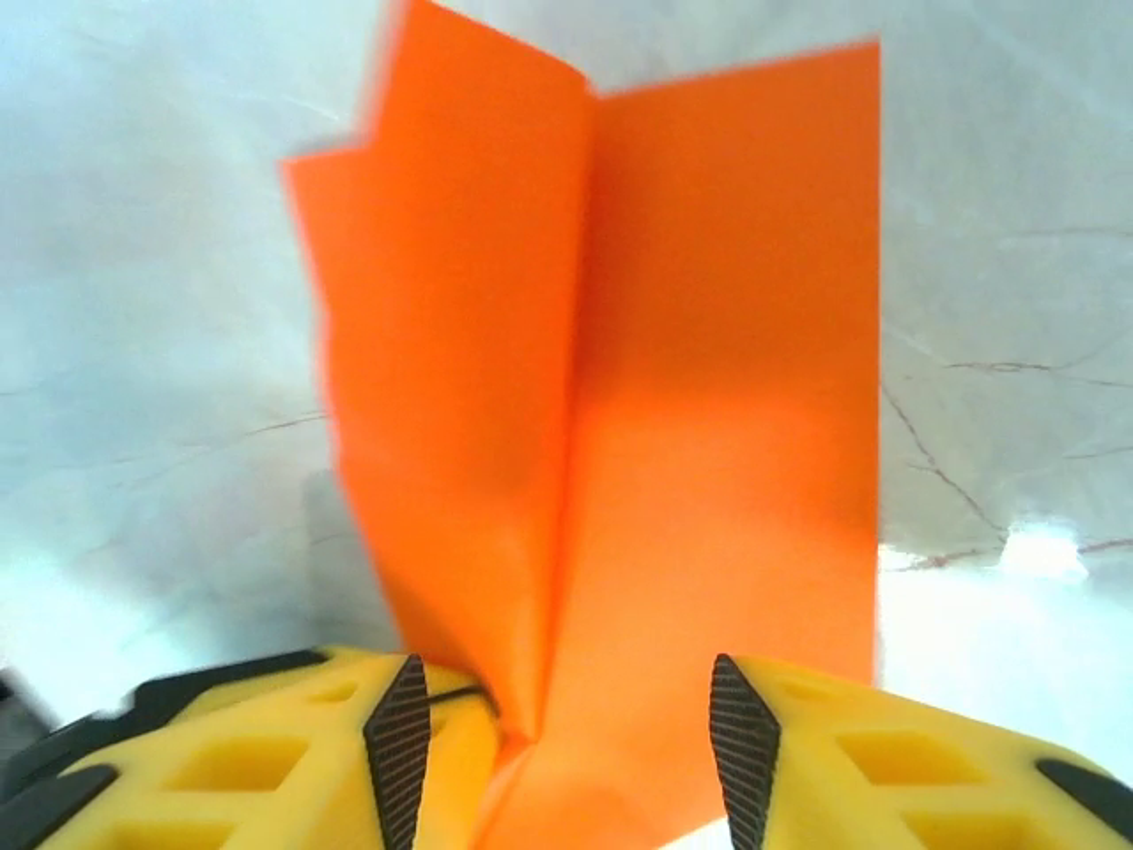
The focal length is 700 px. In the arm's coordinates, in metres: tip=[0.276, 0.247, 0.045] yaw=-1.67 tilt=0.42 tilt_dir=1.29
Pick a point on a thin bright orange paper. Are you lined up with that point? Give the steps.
Thin bright orange paper: at (599, 332)
Going straight down, the gripper lands at: (650, 554)
Gap right in the picture ≈ -0.009 m
Gap up in the picture ≈ 0.039 m
Picture right, in the arm's axes = (cos(yaw), sin(yaw)) = (cos(-1.67), sin(-1.67)) = (-0.099, -0.995)
Picture up, in the arm's axes = (-sin(yaw), cos(yaw)) = (0.995, -0.099)
Move = gap right · picture right + gap up · picture up = -0.009 · (-0.099, -0.995) + 0.039 · (0.995, -0.099) = (0.040, 0.005) m
Target = tip + move = (0.276, 0.247) + (0.040, 0.005) = (0.316, 0.252) m
Distance to move = √(0.040² + 0.005²) = 0.040 m
Lined up (within 0.02 m)? 0.040 ≥ 0.02, so no
